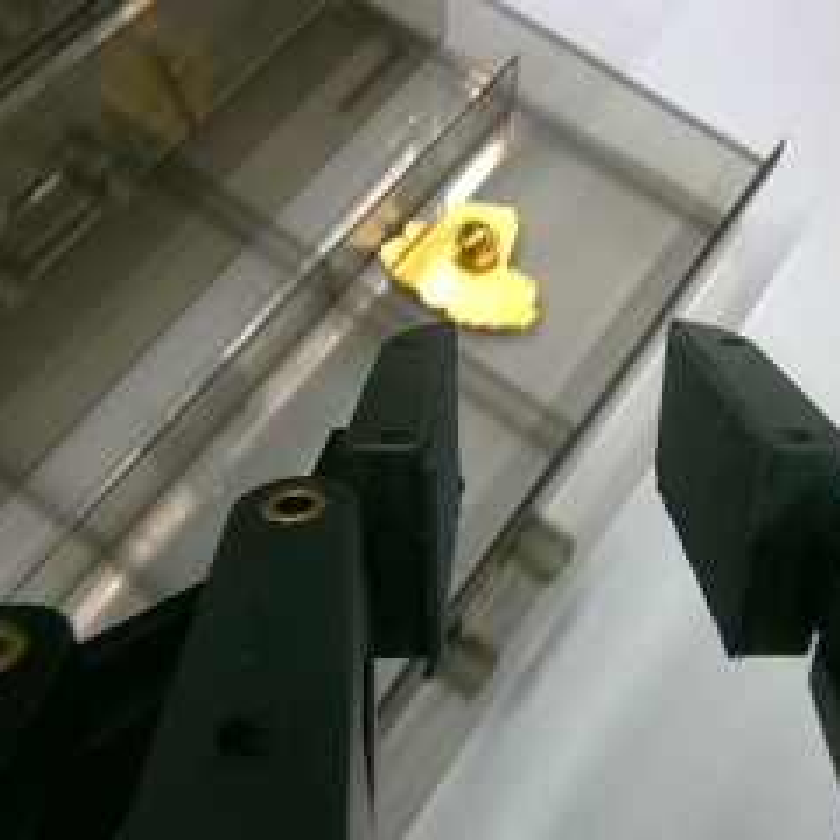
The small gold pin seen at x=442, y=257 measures 3 cm across.
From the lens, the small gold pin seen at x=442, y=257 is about 19 cm away.
